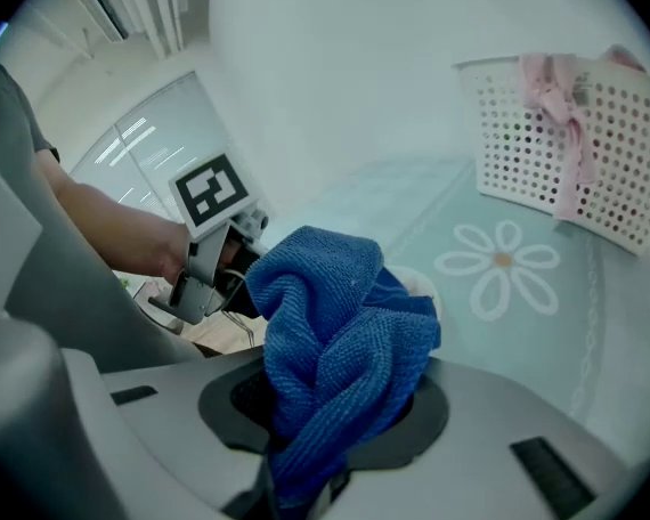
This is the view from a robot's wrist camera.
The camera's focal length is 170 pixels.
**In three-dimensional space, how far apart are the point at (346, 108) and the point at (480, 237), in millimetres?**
715 mm

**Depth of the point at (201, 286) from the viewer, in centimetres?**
13.8 cm

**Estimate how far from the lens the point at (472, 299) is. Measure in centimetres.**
13.9 cm

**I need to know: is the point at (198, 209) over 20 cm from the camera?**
no

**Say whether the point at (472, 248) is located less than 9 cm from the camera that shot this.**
no

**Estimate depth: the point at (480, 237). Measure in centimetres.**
17.8 cm

